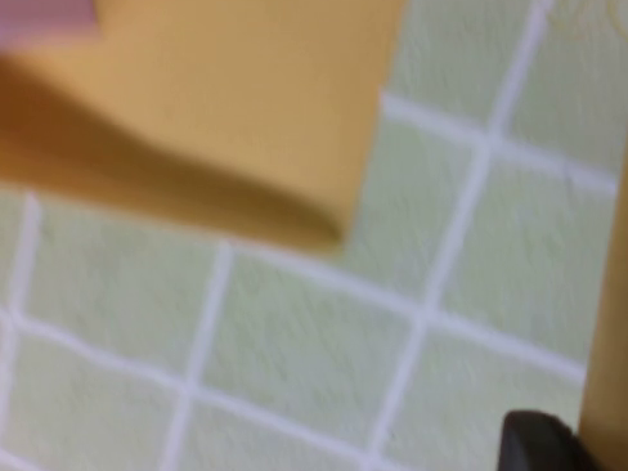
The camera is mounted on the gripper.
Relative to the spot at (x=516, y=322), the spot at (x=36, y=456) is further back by 34 millimeters.
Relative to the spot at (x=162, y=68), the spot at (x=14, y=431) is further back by 36 millimeters.
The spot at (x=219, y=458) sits 202 millimeters from the camera.
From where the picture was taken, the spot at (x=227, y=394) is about 196 millimeters away.
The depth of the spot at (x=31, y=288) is 198 millimeters.
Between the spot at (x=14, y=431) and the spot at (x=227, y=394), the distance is 62 millimeters.
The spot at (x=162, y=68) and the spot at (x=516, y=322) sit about 98 millimeters from each other.
